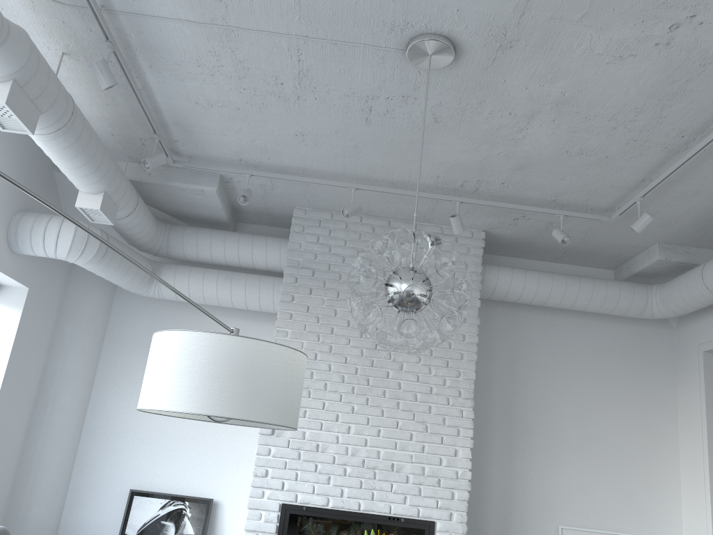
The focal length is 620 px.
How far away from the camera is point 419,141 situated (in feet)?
13.2

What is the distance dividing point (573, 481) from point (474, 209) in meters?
2.53

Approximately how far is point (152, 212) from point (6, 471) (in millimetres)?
2310

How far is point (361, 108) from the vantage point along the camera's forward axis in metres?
3.73

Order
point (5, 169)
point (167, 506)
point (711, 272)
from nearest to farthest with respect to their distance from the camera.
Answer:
point (5, 169)
point (711, 272)
point (167, 506)

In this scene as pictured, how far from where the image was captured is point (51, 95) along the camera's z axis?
317cm

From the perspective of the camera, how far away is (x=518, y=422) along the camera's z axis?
5.46 m

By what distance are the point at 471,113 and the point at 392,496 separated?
285 centimetres

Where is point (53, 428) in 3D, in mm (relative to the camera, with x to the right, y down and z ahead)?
(-2458, 1301, 5006)

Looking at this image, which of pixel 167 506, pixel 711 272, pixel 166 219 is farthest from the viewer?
pixel 166 219

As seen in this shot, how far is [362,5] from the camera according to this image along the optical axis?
288cm

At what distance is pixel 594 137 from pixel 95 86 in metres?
3.09

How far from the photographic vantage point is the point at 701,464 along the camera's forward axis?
16.9 feet

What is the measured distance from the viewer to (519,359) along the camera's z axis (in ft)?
18.5

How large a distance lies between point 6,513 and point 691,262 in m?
5.83

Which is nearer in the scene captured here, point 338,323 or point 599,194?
point 599,194

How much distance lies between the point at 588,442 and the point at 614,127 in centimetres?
304

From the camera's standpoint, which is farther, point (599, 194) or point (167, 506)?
point (167, 506)

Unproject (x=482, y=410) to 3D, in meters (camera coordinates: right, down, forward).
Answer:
(1.12, 1.27, 5.47)

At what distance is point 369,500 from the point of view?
15.3ft

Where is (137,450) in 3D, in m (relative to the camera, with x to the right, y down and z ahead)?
(-1.85, 1.54, 5.22)

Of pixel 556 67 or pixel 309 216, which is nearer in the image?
pixel 556 67

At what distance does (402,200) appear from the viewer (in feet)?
16.3
